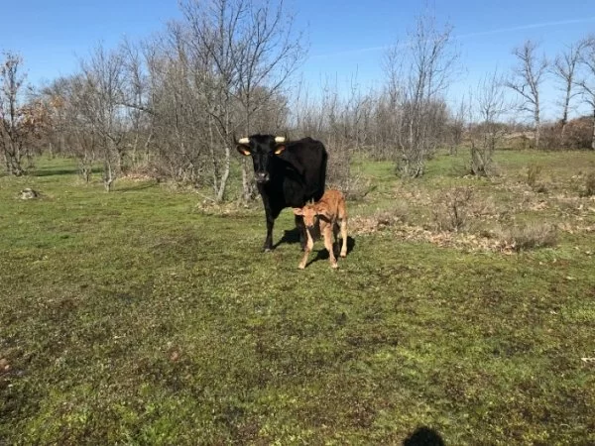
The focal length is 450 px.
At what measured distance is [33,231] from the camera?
11.9 metres

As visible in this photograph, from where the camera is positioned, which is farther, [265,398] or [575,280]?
[575,280]

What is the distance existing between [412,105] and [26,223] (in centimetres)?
2034

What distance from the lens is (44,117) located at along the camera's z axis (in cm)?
3600

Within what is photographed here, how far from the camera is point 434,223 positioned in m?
10.9

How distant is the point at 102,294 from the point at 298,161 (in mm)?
4821

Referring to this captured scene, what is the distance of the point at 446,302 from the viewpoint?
21.3 ft

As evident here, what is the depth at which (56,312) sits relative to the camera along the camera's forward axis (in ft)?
20.9

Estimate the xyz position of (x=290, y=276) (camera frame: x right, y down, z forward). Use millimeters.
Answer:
(-129, 917, 7746)

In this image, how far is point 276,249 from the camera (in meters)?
9.63

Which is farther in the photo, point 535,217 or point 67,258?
point 535,217

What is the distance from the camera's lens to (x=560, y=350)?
5.14m

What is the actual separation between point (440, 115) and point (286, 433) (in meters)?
34.4

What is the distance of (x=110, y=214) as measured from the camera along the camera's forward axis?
581 inches

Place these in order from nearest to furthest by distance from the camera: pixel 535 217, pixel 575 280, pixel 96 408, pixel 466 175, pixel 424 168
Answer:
pixel 96 408 < pixel 575 280 < pixel 535 217 < pixel 466 175 < pixel 424 168

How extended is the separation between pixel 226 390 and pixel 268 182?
533 cm

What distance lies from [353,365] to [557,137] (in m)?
51.3

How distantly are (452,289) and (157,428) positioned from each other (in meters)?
4.81

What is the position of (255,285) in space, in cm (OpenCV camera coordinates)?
(-69, 103, 730)

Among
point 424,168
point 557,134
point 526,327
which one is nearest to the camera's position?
point 526,327

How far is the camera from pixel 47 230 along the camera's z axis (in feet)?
39.5

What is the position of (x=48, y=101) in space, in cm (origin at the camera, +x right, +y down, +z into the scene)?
(-2250, -1096, 4041)

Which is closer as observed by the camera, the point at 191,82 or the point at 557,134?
the point at 191,82
